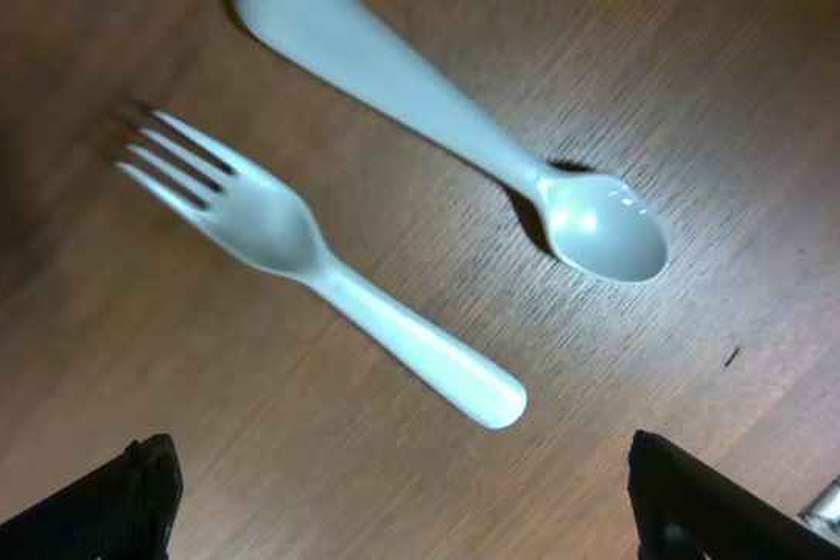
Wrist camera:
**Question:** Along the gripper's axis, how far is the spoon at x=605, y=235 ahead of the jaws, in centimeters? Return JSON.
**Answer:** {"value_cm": 9.3}

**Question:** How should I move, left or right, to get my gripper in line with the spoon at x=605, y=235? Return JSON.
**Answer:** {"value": "right"}

